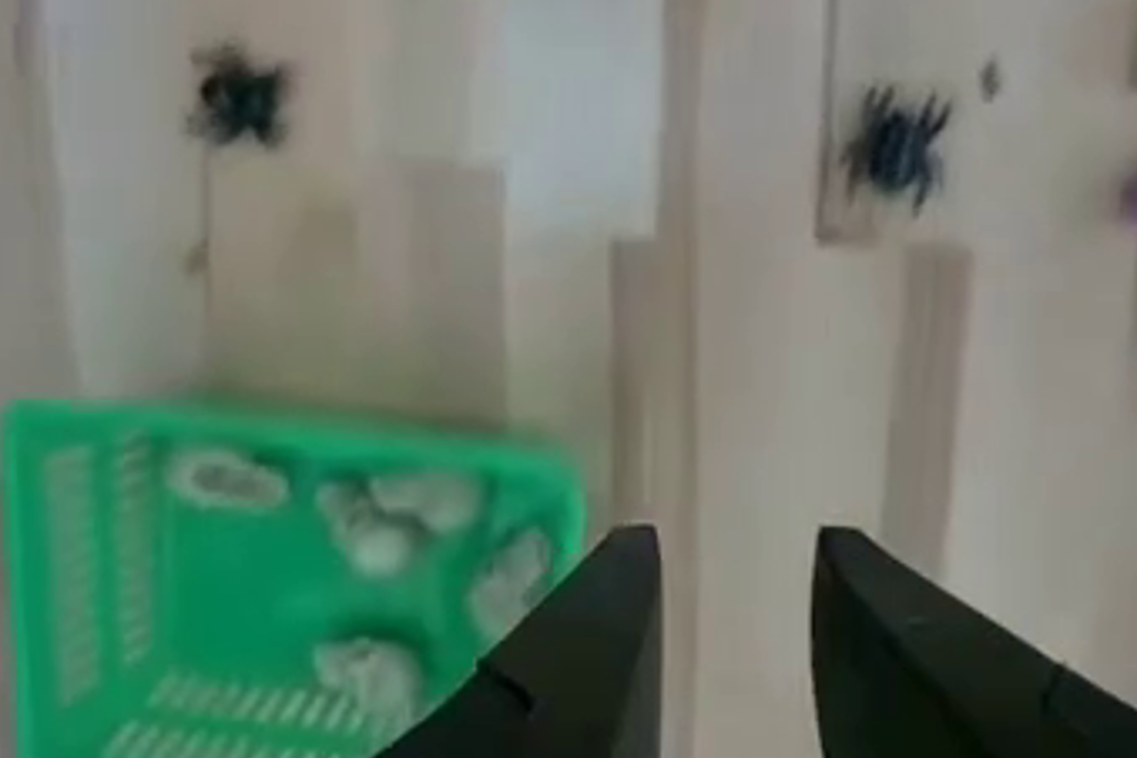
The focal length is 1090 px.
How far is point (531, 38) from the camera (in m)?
0.295
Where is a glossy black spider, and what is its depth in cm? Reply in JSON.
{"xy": [897, 159], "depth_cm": 29.1}
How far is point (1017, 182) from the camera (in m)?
0.292
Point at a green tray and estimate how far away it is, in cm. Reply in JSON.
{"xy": [196, 595], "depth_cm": 34.1}
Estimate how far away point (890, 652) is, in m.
0.081
